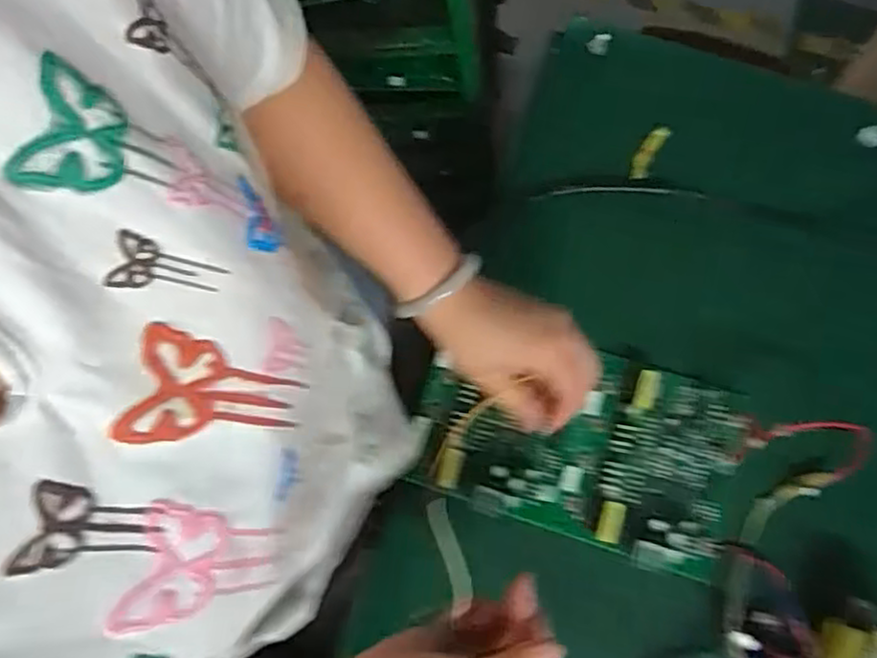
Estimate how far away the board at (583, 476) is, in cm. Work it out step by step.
Edge pixels: (427, 389), (726, 489)
Actual size ≈ 25.9 cm
Size in pixels = √((726 - 427)² + (489 - 389)²) = 315 px
Focal length ≈ 710 px
Distance from the camera = focal length · actual size / size in pixels = 710 · 25.9 / 315 = 58.4 cm
